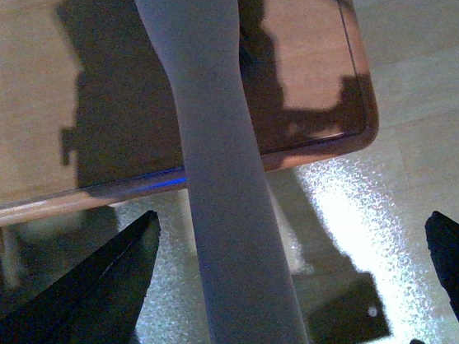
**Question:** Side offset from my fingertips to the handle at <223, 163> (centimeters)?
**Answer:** left 2cm

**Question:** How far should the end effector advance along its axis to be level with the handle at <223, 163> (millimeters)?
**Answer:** approx. 15mm

